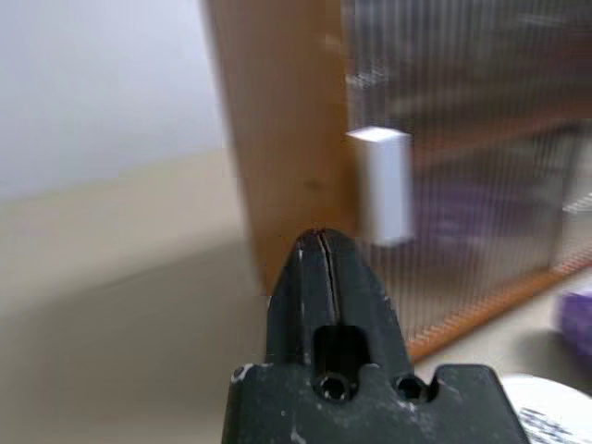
Prompt: distance from point x=302, y=246 to point x=383, y=256? Answer in cm. Digits only.
Response: 12.0

Prompt: distance from point x=352, y=185 to point x=400, y=80? Answer in cm. Digits only.
Response: 5.3

Prompt: distance from point x=582, y=59 to point x=502, y=424? Answer in cm. Digits only.
Response: 26.0

Prompt: Which is nearer to the camera, would you say: point x=502, y=424 or point x=383, y=256?
Response: point x=502, y=424

